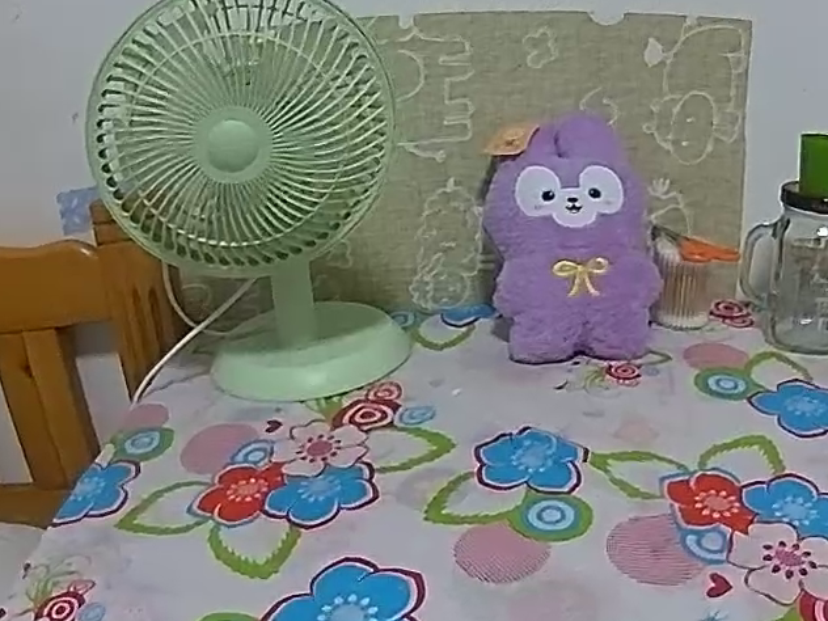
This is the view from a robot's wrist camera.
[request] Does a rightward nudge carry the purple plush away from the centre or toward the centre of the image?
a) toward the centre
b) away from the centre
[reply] b
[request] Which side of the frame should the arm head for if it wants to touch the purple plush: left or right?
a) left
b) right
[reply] b
